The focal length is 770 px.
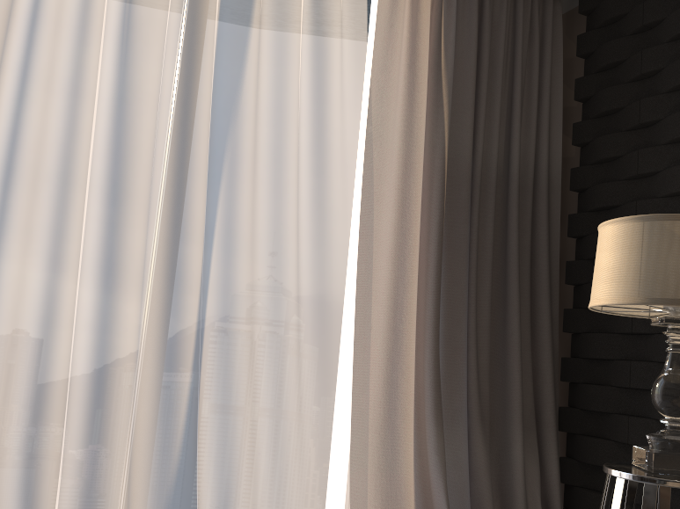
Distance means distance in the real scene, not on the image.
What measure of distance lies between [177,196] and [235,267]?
0.29m

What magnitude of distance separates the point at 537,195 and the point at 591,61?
62 cm

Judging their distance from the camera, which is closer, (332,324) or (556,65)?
(332,324)

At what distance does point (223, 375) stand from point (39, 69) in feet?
3.47

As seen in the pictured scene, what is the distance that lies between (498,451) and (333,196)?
1178 millimetres

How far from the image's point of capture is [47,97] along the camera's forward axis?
227cm

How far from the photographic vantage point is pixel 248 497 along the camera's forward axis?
2.51 m

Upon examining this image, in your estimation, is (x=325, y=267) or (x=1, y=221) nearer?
(x=1, y=221)

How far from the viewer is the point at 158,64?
94.9 inches

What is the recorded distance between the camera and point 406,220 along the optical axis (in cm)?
285

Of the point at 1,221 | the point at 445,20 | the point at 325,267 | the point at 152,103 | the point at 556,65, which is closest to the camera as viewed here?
the point at 1,221

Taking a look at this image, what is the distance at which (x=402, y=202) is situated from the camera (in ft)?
9.44

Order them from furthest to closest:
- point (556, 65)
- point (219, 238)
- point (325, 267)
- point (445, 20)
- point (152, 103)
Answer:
point (556, 65)
point (445, 20)
point (325, 267)
point (219, 238)
point (152, 103)

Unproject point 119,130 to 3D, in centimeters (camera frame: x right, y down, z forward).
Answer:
(-66, -37, 239)

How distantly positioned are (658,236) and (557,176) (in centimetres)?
150

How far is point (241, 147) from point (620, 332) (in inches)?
60.6

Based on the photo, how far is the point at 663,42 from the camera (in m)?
2.83

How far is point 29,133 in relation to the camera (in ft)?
7.30

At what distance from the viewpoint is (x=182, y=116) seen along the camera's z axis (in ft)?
8.21

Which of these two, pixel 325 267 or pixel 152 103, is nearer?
pixel 152 103

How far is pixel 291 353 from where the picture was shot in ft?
8.59

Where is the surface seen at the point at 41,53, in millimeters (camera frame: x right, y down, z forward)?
(-834, -567, 2254)

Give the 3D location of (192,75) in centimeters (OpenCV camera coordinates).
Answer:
(-46, -57, 250)
